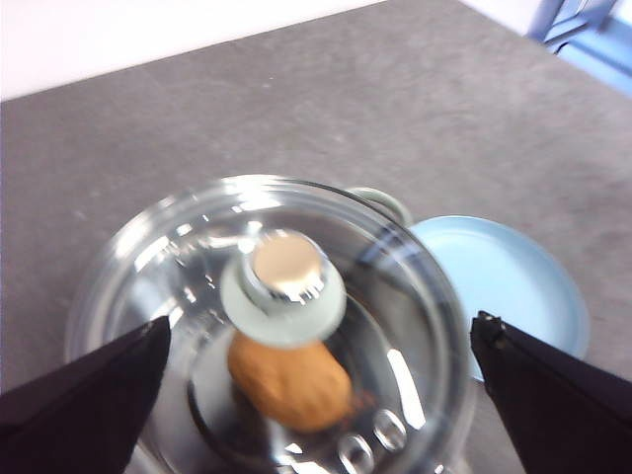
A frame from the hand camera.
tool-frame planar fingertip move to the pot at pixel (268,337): left 0.030 m, down 0.065 m
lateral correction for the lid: left
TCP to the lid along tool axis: 0.185 m
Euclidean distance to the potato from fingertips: 0.177 m
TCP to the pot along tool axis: 0.095 m
